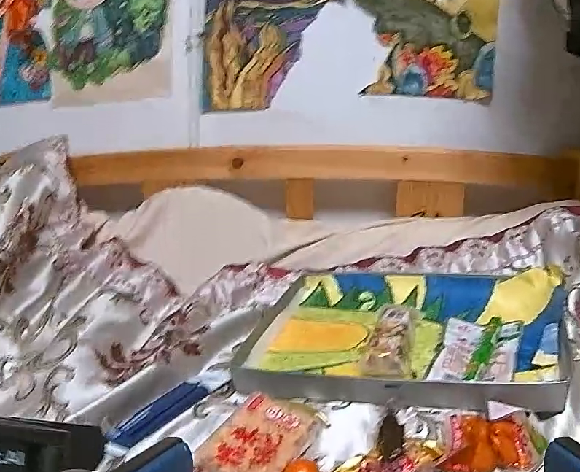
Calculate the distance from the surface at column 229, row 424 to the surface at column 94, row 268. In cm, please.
About 38.6 centimeters apart.
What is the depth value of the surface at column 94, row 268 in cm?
I'd say 75.8 centimeters.
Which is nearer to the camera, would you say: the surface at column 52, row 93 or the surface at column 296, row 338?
That would be the surface at column 296, row 338.
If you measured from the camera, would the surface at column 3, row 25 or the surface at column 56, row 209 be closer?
The surface at column 56, row 209.
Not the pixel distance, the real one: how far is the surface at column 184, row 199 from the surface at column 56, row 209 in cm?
Close to 21.8 centimeters.
